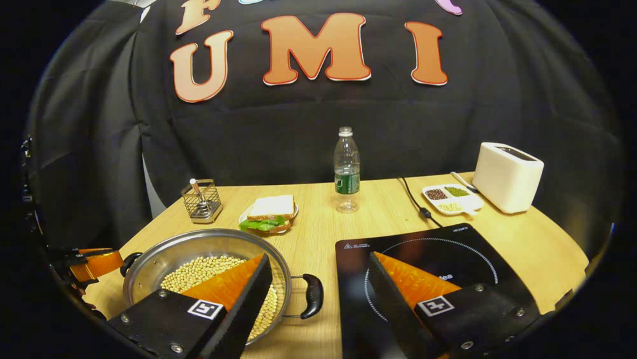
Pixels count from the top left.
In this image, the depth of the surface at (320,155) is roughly 70.6 cm.
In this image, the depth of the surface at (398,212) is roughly 47.2 cm.
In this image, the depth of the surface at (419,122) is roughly 64.3 cm.
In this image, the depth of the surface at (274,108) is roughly 63.5 cm.
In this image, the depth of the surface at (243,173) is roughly 74.2 cm.
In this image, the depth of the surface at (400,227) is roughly 41.6 cm.
